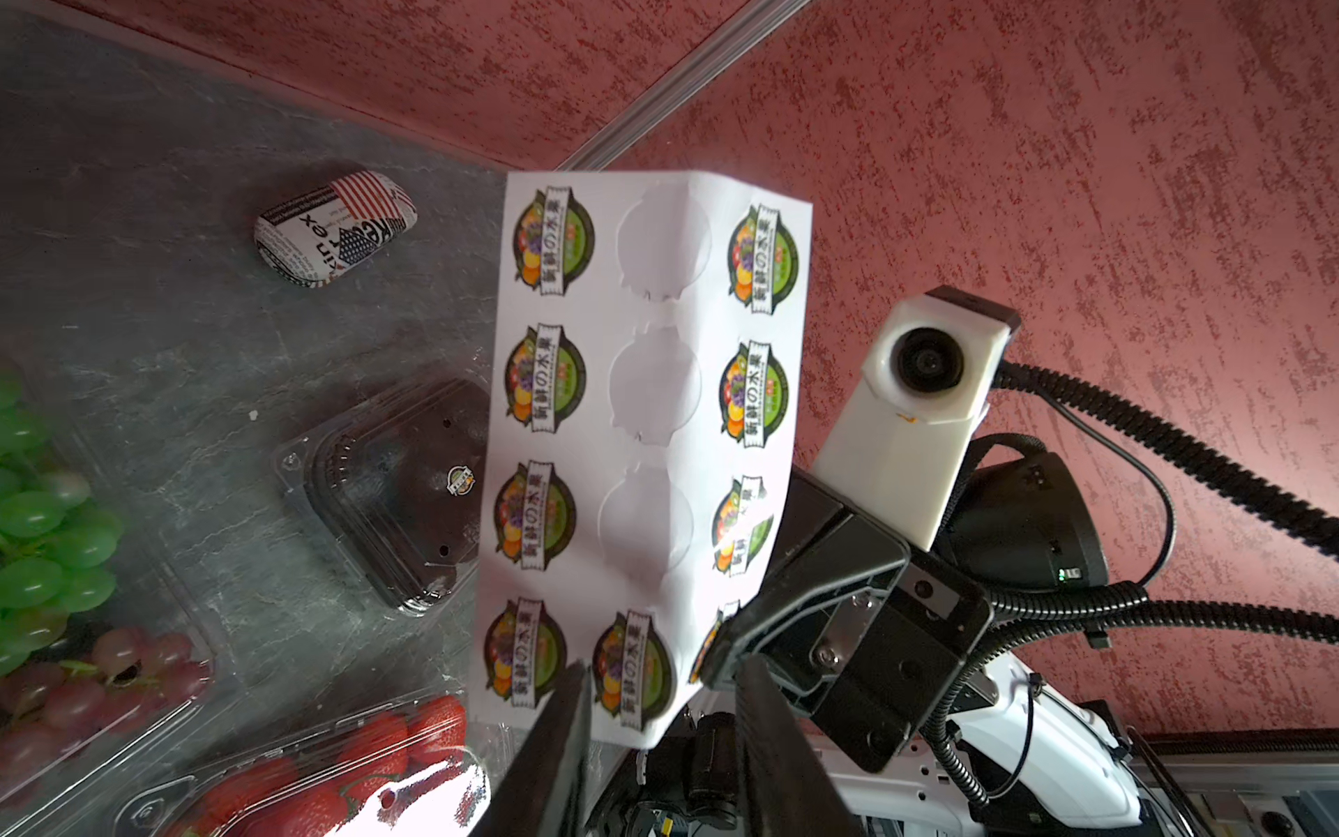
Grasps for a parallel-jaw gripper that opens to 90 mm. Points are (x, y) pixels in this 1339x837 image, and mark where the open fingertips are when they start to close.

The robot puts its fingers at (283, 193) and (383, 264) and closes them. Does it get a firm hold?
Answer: Yes

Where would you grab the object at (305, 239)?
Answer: [[299, 190], [374, 270]]

